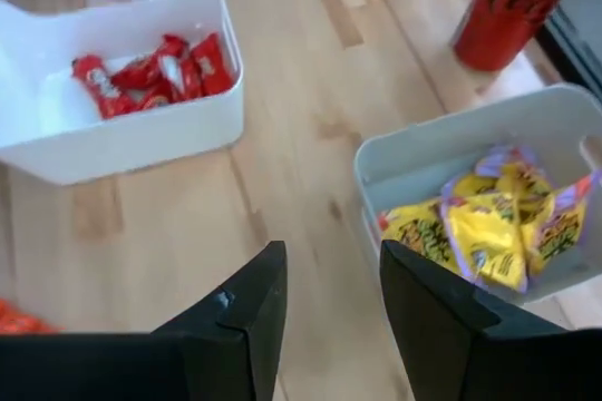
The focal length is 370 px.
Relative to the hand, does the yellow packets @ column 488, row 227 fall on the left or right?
The side of the gripper that the yellow packets @ column 488, row 227 is on is the right.
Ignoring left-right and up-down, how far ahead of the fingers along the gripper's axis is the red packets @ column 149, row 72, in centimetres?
Depth-wise, along the approach, the red packets @ column 149, row 72 lies in front of the fingers by 25.2 cm.
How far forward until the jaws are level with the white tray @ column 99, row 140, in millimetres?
Only counting the approach direction, the white tray @ column 99, row 140 is forward of the fingertip plane by 157 mm.
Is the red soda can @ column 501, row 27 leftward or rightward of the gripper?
The lateral correction needed for the red soda can @ column 501, row 27 is to the right.
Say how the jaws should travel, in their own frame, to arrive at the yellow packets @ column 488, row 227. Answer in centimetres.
In the end effector's own frame, reaching the yellow packets @ column 488, row 227 takes a move of 11.7 cm to the right, 5.4 cm down and 13.8 cm forward.
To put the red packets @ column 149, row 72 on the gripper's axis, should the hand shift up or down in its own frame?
For pointing at the red packets @ column 149, row 72, the required vertical shift in the gripper frame is up.
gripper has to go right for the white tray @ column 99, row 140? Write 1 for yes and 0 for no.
0
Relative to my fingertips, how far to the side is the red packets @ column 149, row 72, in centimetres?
The side-to-side move that centers the gripper on the red packets @ column 149, row 72 is 15.5 cm to the left.
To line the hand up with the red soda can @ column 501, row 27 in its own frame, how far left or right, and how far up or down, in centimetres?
The sideways and vertical offset from the gripper's axis to the red soda can @ column 501, row 27 is 15.7 cm to the right and 8.5 cm up.
